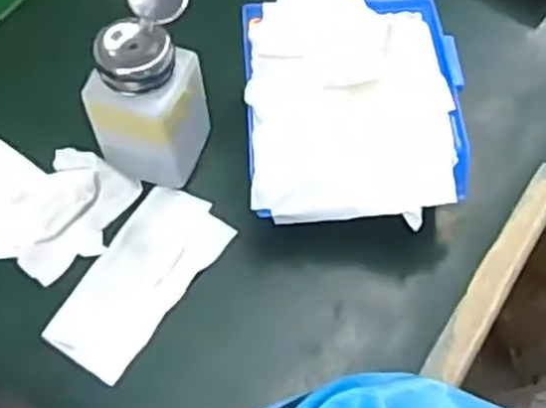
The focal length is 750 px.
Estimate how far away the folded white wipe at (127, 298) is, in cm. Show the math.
Opposite edges: (204, 200), (72, 360)
Physical size ≈ 12.0 cm
Apparent size = sqrt((204 - 72)^2 + (360 - 200)^2) = 207 px
Distance from the camera = focal length * physical size / apparent size = 750 * 12.0 / 207 = 43.5 cm
